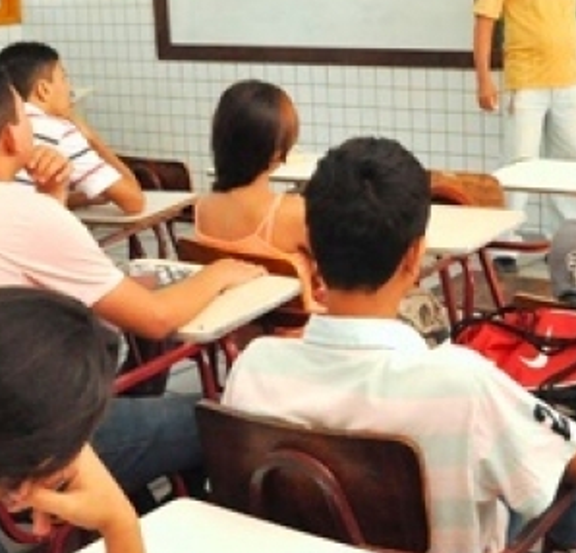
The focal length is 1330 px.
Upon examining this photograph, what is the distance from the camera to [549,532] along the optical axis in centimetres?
228

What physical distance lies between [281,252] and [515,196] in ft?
9.78

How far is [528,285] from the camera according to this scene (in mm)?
5432

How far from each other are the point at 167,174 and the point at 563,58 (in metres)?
1.99

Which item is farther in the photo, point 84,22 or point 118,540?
point 84,22

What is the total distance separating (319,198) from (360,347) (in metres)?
0.24

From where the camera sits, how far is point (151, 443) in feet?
8.63

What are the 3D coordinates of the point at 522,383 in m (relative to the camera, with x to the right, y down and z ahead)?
(0.40, 0.18, 2.31)

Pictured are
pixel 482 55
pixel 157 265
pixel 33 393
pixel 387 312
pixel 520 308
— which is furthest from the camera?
pixel 482 55

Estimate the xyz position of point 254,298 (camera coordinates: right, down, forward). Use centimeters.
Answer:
(-7, 5, 281)

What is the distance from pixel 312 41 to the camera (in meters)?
6.61

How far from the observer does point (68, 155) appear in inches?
147

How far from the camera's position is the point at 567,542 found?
231 cm

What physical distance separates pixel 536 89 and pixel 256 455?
403 cm

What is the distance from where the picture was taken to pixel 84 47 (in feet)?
24.9

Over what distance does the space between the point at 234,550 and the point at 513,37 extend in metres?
4.28

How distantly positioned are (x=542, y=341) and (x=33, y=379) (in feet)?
4.09

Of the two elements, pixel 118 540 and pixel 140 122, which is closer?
pixel 118 540

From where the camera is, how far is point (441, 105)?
624 centimetres

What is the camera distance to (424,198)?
203 centimetres

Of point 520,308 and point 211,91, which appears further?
point 211,91

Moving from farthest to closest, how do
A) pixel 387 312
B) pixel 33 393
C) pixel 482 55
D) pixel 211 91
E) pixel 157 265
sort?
pixel 211 91 > pixel 482 55 > pixel 157 265 > pixel 387 312 > pixel 33 393

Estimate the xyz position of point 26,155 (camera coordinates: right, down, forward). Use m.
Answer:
(-0.56, -0.26, 2.81)
